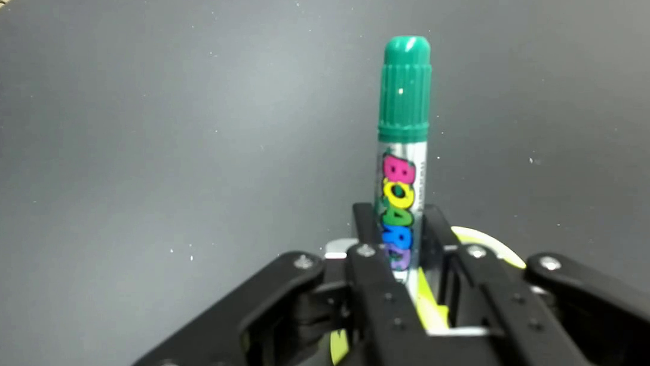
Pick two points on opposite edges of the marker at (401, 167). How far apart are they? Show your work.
Actual size ≈ 1.7 cm
Edges: (377, 167), (426, 169)
Apparent size = √((426 - 377)² + (169 - 167)²) = 49 px
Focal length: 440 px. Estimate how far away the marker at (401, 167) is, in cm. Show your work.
Distance = focal length · actual size / apparent size = 440 · 1.7 / 49 = 15.3 cm
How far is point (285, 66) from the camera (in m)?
0.375
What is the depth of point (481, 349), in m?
0.092
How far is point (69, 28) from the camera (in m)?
0.334
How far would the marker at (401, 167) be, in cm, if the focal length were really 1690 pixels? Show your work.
Distance = focal length · actual size / apparent size = 1690 · 1.7 / 49 = 58.6 cm
